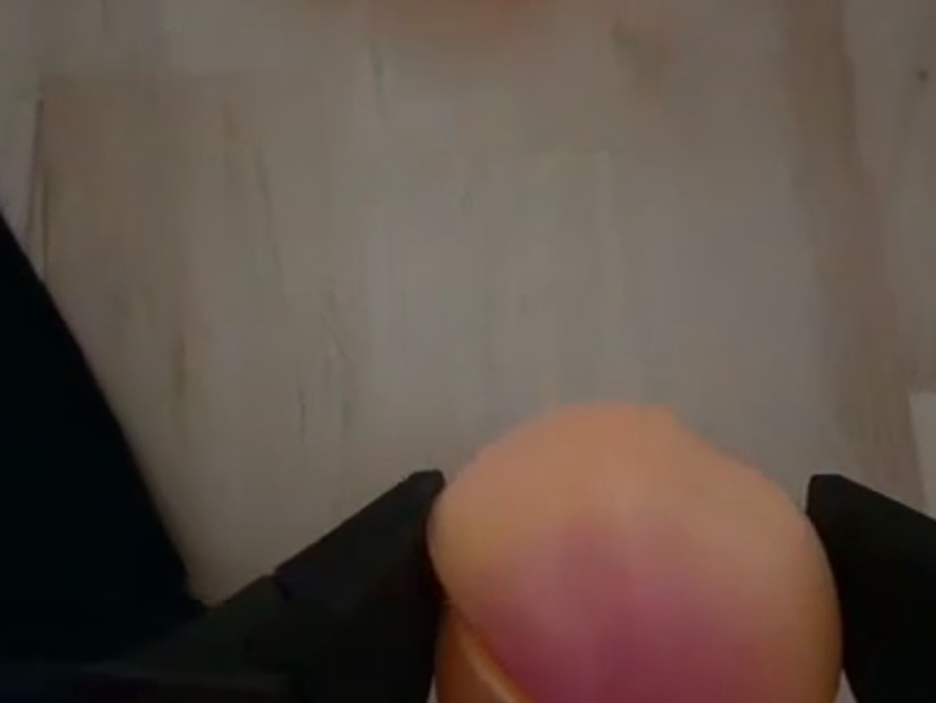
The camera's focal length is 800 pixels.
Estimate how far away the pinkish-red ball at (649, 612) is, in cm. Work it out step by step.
True size ~ 4.4 cm
Endpoints: (441, 625), (839, 602)
Size in pixels = sqrt((839 - 441)**2 + (625 - 602)**2) = 399 px
Depth = focal length * true size / size in pixels = 800 * 4.4 / 399 = 8.8 cm
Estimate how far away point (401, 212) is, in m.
0.131
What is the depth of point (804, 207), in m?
0.147
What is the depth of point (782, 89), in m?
0.152
